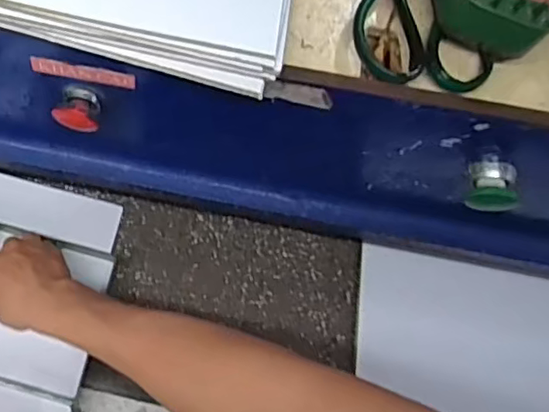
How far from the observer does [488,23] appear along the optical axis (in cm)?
44.1

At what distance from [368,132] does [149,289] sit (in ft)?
1.033

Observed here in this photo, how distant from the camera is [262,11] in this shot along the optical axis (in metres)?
0.403

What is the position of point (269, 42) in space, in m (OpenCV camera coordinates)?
(-0.005, -0.107, 0.388)

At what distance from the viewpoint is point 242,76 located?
0.391 meters

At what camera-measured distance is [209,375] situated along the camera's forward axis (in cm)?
40.5

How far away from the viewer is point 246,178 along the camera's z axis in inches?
22.94

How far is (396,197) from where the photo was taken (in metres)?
0.577

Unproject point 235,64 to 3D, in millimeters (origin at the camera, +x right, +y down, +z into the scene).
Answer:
(-27, -93, 387)

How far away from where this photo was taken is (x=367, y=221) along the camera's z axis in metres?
0.604

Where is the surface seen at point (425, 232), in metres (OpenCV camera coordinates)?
(0.134, 0.021, 0.617)

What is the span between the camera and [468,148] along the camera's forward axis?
491 millimetres

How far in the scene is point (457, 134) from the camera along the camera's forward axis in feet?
1.522
